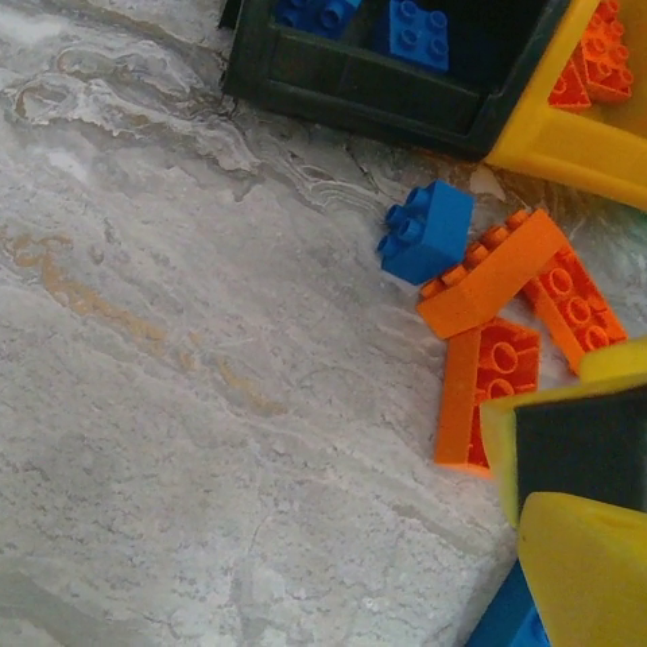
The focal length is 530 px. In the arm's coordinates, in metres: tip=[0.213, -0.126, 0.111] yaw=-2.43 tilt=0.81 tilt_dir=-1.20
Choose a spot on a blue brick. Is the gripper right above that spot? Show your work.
Blue brick: at (425, 232)
Going straight down, the gripper lands at: (161, 506)
Offset right in the image ≈ 0.093 m
Offset up in the image ≈ 0.102 m
Image right, in the arm's axes = (cos(yaw), sin(yaw)) = (cos(-2.43), sin(-2.43)) = (-0.757, -0.653)
Image up, in the arm's axes = (-sin(yaw), cos(yaw)) = (0.653, -0.757)
Move = offset right × image right + offset up × image up = 0.093 × (-0.757, -0.653) + 0.102 × (0.653, -0.757) = (-0.004, -0.138) m
Goal = tip + move = (0.213, -0.126) + (-0.004, -0.138) = (0.209, -0.264) m
Distance to move = √((-0.004)² + (-0.138)²) = 0.138 m
Lined up (within 0.02 m)? 0.138 ≥ 0.02, so no
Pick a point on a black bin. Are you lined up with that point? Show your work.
Black bin: at (388, 81)
Going straight down, the gripper lands at: (161, 506)
Offset right in the image ≈ 0.075 m
Offset up in the image ≈ 0.160 m
Image right, in the arm's axes = (cos(yaw), sin(yaw)) = (cos(-2.43), sin(-2.43)) = (-0.757, -0.653)
Image up, in the arm's axes = (-sin(yaw), cos(yaw)) = (0.653, -0.757)
Move = offset right × image right + offset up × image up = 0.075 × (-0.757, -0.653) + 0.160 × (0.653, -0.757) = (0.048, -0.170) m
Goal = tip + move = (0.213, -0.126) + (0.048, -0.170) = (0.261, -0.296) m
Distance to move = √(0.048² + (-0.170)²) = 0.177 m
Lined up (within 0.02 m)? 0.177 ≥ 0.02, so no
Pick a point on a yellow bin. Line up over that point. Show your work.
Yellow bin: at (577, 134)
Going straight down, the gripper lands at: (161, 506)
Offset right in the image ≈ 0.167 m
Offset up in the image ≈ 0.154 m
Image right, in the arm's axes = (cos(yaw), sin(yaw)) = (cos(-2.43), sin(-2.43)) = (-0.757, -0.653)
Image up, in the arm's axes = (-sin(yaw), cos(yaw)) = (0.653, -0.757)
Move = offset right × image right + offset up × image up = 0.167 × (-0.757, -0.653) + 0.154 × (0.653, -0.757) = (-0.026, -0.226) m
Goal = tip + move = (0.213, -0.126) + (-0.026, -0.226) = (0.187, -0.352) m
Distance to move = √((-0.026)² + (-0.226)²) = 0.227 m
Lined up to begin with (within 0.02 m)? 0.227 ≥ 0.02, so no
